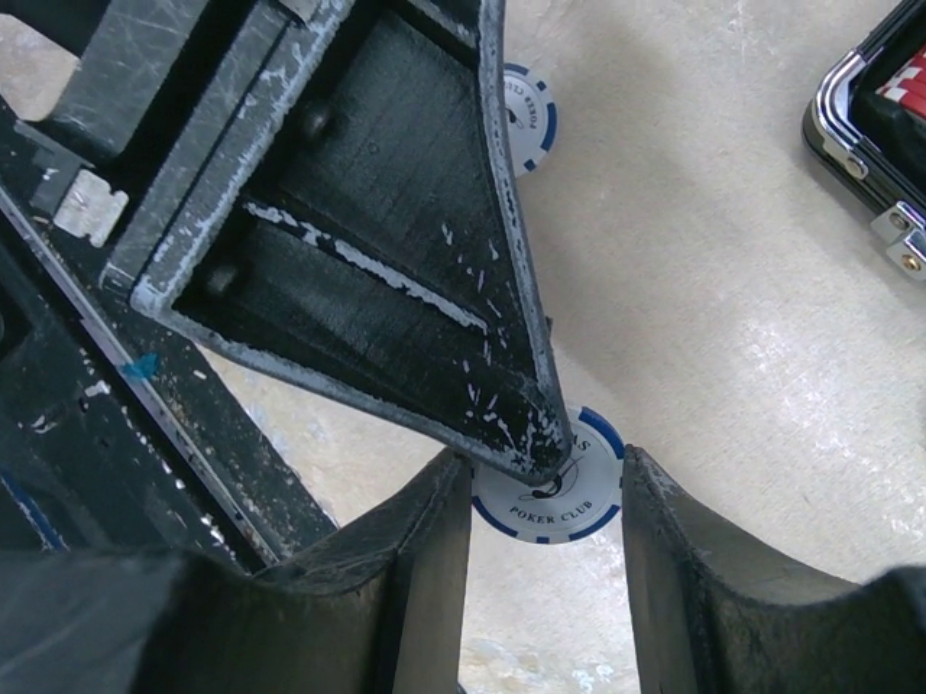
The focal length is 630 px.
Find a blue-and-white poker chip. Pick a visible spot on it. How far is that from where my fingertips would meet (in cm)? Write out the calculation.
Where the fingertips would meet: pixel (549, 467), depth ≈ 14.8 cm
Blue-and-white poker chip: pixel (551, 513), depth ≈ 15.5 cm
Forward = object depth − fingertip depth = 15.5 − 14.8 = 0.7 cm
Right of the fingertips ≈ 0.1 cm
Down from the fingertips ≈ 1.3 cm
Straight-line distance = √(forward² + right² + down²) = √(0.7² + 0.1² + 1.3²) = 1.5 cm
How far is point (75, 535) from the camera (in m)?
0.25
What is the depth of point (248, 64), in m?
0.09
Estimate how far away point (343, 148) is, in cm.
10.4
